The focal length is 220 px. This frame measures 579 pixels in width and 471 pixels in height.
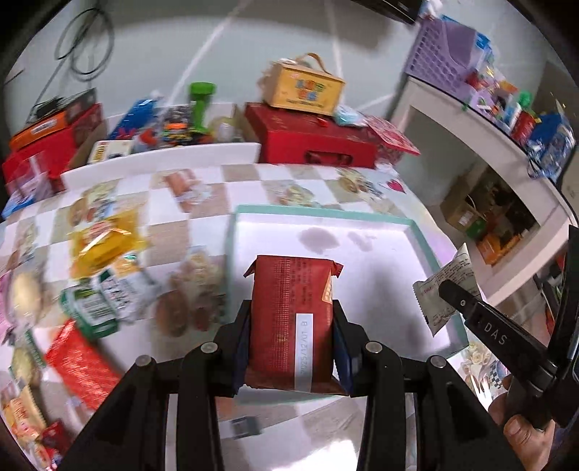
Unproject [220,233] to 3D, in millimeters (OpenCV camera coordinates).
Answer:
(-90, -21, 284)

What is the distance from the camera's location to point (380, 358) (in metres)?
0.071

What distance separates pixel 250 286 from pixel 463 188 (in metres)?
1.746

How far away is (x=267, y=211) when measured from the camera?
0.295 metres

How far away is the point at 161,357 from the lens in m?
0.172

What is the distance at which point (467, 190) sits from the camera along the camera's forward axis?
3.886ft

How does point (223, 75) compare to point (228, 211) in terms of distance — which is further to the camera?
point (223, 75)

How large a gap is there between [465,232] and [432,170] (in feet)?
2.175

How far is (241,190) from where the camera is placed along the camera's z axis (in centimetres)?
33.7

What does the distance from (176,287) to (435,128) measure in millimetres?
1327

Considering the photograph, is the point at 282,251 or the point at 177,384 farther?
the point at 282,251

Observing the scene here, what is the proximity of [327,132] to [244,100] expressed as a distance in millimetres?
280

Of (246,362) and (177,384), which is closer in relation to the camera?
(177,384)

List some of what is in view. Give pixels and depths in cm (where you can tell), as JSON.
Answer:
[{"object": "red box", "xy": [315, 140], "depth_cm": 48.0}, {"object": "shiny red foil pack", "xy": [81, 366]}, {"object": "purple basket", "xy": [445, 62]}, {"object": "yellow packet", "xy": [105, 243], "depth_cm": 19.2}, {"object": "dark red snack packet", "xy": [292, 319], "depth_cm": 10.2}, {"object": "yellow carry-handle box", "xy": [306, 89], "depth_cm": 50.1}]

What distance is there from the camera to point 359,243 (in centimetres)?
31.9

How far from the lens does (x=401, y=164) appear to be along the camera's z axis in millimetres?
1047

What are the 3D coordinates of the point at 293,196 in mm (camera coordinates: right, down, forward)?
(7, -87, 359)

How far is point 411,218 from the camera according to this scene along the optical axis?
1.332ft
